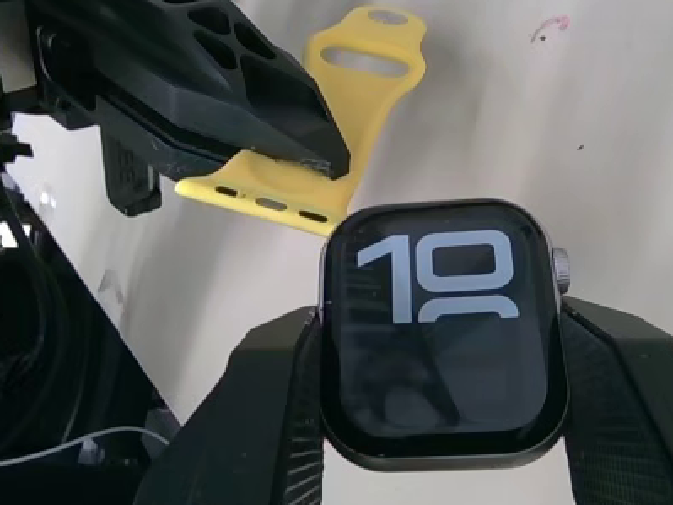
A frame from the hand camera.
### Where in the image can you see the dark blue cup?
Not in the image

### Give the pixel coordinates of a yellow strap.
(371, 105)

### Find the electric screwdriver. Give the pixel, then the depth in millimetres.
No electric screwdriver in this image

